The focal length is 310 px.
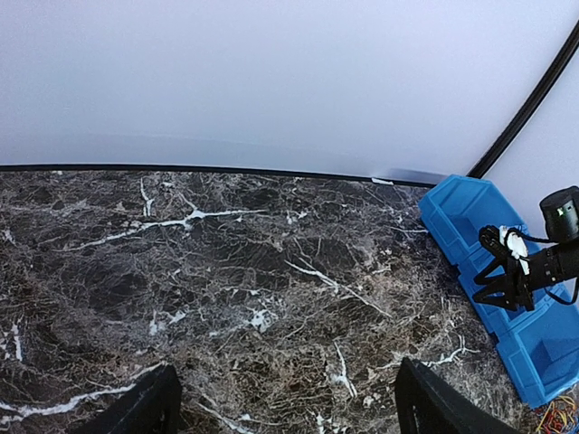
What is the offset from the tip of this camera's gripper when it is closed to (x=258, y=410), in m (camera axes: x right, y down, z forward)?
(-0.026, 0.134, 0.173)

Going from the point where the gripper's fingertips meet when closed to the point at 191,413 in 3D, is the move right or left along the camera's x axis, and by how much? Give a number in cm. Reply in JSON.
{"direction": "left", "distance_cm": 8.7}

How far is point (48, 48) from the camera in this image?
0.262 m

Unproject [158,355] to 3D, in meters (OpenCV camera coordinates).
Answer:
(-0.120, 0.134, 0.267)

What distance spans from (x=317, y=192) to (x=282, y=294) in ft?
0.723

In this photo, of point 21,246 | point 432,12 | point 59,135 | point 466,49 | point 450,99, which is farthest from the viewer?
point 450,99

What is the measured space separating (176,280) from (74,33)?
0.323 meters

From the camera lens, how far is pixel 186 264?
0.349 m

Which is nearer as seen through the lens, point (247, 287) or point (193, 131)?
point (247, 287)

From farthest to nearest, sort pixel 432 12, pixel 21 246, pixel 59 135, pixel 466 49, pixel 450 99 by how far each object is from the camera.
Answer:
pixel 450 99 → pixel 466 49 → pixel 432 12 → pixel 59 135 → pixel 21 246

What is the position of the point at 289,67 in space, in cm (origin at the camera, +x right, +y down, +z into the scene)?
(1.0, -21.6, 40.9)

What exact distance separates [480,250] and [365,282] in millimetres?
227

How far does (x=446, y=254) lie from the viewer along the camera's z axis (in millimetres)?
525

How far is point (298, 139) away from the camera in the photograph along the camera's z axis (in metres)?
0.524

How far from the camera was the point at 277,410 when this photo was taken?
2.69 inches

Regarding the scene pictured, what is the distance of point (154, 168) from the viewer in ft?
1.439

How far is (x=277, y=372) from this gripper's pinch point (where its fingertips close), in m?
0.234

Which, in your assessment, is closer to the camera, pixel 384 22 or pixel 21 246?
pixel 21 246

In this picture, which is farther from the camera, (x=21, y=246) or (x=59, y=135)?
(x=59, y=135)

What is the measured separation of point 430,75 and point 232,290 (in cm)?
50.2

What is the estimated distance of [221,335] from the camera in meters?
0.307

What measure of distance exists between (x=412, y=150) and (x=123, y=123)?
578 millimetres

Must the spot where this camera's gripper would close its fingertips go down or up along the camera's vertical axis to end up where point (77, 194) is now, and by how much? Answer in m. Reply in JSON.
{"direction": "up", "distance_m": 0.085}

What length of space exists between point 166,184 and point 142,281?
0.158 metres

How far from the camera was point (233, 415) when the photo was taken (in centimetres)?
25.4

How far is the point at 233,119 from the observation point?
17.78 inches

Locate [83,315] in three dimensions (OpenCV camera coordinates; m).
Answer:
(-0.201, 0.098, 0.261)
